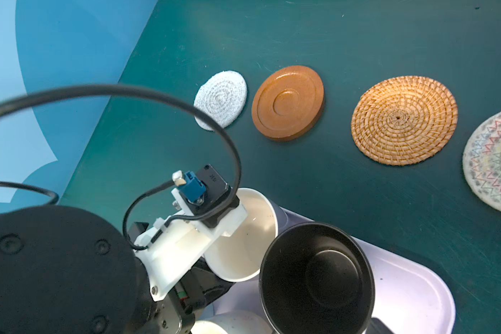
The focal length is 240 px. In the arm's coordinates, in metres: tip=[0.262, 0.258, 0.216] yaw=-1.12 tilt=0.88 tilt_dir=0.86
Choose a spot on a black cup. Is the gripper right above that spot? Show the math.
Black cup: at (316, 272)
Where the gripper would land: (330, 299)
Error right in the picture ≈ -0.014 m
Error up in the picture ≈ 0.027 m
Picture right, in the arm's axes = (cos(yaw), sin(yaw)) = (cos(-1.12), sin(-1.12)) = (0.436, -0.900)
Picture up, in the arm's axes = (-sin(yaw), cos(yaw)) = (0.900, 0.436)
Move = error right × picture right + error up × picture up = -0.014 × (0.436, -0.900) + 0.027 × (0.900, 0.436) = (0.018, 0.024) m
Target = tip + move = (0.262, 0.258) + (0.018, 0.024) = (0.280, 0.282) m
Length of the move = √(0.018² + 0.024²) = 0.030 m
Lined up (within 0.02 m)? 0.030 ≥ 0.02, so no
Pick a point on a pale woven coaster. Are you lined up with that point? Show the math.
Pale woven coaster: at (404, 120)
Where the gripper would land: (330, 299)
Error right in the picture ≈ 0.101 m
Error up in the picture ≈ 0.183 m
Picture right, in the arm's axes = (cos(yaw), sin(yaw)) = (cos(-1.12), sin(-1.12)) = (0.436, -0.900)
Picture up, in the arm's axes = (-sin(yaw), cos(yaw)) = (0.900, 0.436)
Move = error right × picture right + error up × picture up = 0.101 × (0.436, -0.900) + 0.183 × (0.900, 0.436) = (0.209, -0.011) m
Target = tip + move = (0.262, 0.258) + (0.209, -0.011) = (0.471, 0.247) m
Length of the move = √(0.209² + (-0.011)²) = 0.209 m
Lined up (within 0.02 m)? 0.209 ≥ 0.02, so no
